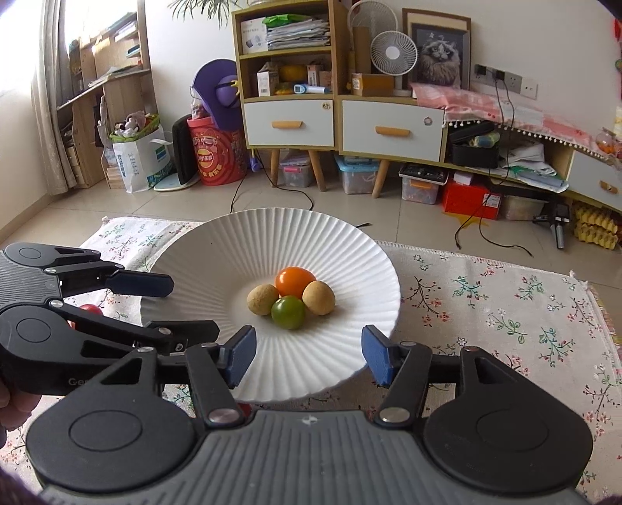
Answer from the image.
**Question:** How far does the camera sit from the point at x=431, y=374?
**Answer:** 8.2 centimetres.

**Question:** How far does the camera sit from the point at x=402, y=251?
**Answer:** 30.2 centimetres.

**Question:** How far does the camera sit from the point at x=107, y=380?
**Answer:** 6.2 centimetres.

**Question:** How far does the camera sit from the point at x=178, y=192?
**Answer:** 129.5 centimetres.

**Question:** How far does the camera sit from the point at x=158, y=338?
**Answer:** 12.6 centimetres.

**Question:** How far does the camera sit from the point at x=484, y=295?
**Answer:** 24.7 centimetres.

